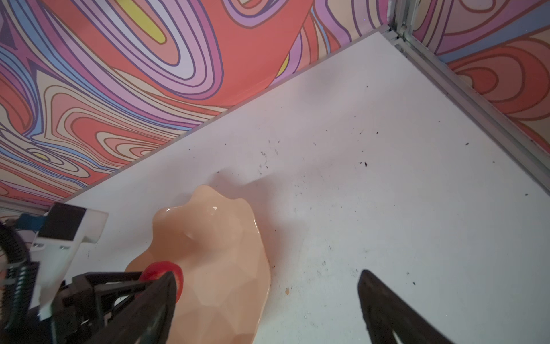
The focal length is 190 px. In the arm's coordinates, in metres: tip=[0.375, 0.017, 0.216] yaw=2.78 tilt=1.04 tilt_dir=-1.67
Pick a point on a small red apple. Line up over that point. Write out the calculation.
Small red apple: pixel (155, 270)
Going straight down, the gripper lands at: (323, 284)
Offset right in the image ≈ -0.194 m
Offset up in the image ≈ 0.016 m
Image right, in the arm's axes = (cos(yaw), sin(yaw)) = (cos(2.78), sin(2.78)) = (-0.935, 0.354)
Image up, in the arm's axes = (-sin(yaw), cos(yaw)) = (-0.354, -0.935)
Move = offset right × image right + offset up × image up = -0.194 × (-0.935, 0.354) + 0.016 × (-0.354, -0.935) = (0.176, -0.084) m
New position = tip + move = (0.375, 0.017) + (0.176, -0.084) = (0.551, -0.067) m
Distance to move = √(0.176² + (-0.084)²) = 0.195 m
Lined up to begin with (within 0.02 m)? 0.195 ≥ 0.02, so no
